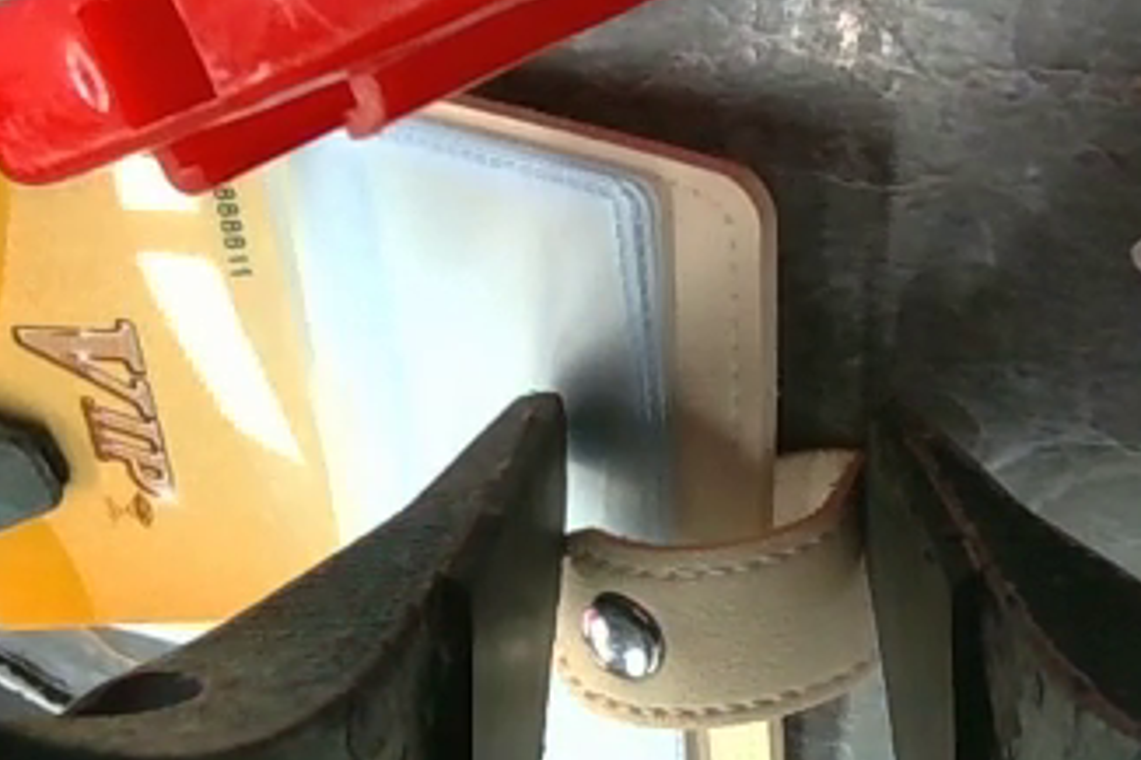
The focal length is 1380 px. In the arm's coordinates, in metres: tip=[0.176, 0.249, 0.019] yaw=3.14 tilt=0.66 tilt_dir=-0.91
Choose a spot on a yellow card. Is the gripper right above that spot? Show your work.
Yellow card: pixel (113, 309)
Where the gripper would land: (727, 418)
Error right in the picture ≈ -0.084 m
Error up in the picture ≈ 0.001 m
Picture right, in the arm's axes = (cos(yaw), sin(yaw)) = (cos(3.14), sin(3.14)) = (-1.000, 0.002)
Picture up, in the arm's axes = (-sin(yaw), cos(yaw)) = (-0.002, -1.000)
Move = error right × picture right + error up × picture up = -0.084 × (-1.000, 0.002) + 0.001 × (-0.002, -1.000) = (0.084, -0.001) m
Goal = tip + move = (0.176, 0.249) + (0.084, -0.001) = (0.260, 0.248) m
Distance to move = √(0.084² + (-0.001)²) = 0.084 m
Lined up (within 0.02 m)? 0.084 ≥ 0.02, so no
